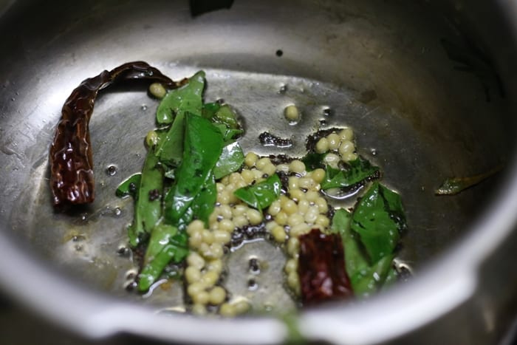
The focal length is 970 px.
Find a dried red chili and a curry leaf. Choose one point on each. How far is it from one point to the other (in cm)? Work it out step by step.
Dried red chili: pixel (77, 132), depth: about 30.7 cm
Curry leaf: pixel (193, 166), depth: about 29.7 cm
Offset across the image: about 3.9 cm
Depth offset = 30.7 - 29.7 = 1.0 cm
Distance = sqrt(offset across the image^2 + depth offset^2) = sqrt(3.9^2 + 1.0^2) = 4.0 cm
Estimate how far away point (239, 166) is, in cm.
30.5
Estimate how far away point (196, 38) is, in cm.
34.3
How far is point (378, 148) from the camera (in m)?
0.317
